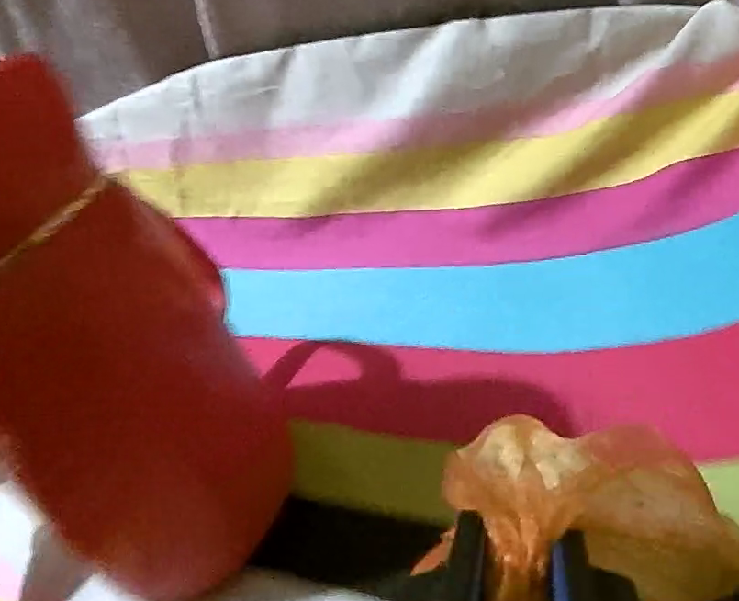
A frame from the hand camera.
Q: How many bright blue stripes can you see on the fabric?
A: There is one bright blue stripe.
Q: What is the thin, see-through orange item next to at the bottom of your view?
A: The dark gripper fingers
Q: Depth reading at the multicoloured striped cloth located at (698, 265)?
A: It's 23.0 cm away.
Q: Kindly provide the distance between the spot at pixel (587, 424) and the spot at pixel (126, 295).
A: The distance is about 18.1 cm.
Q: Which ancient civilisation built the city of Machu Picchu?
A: Machu Picchu was built by the Inca in the fifteenth century.
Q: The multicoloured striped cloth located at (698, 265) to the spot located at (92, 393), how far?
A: 25.4 cm
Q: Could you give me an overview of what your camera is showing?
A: I see a fabric with wide, colourful stripes spread out, with a plain greyish-brown surface behind it. A large, rounded red object with a thin gold-coloured line stands at the left, slightly blurred. At the bottom, my dark gripper fingers are at a crinkled, translucent orange item.
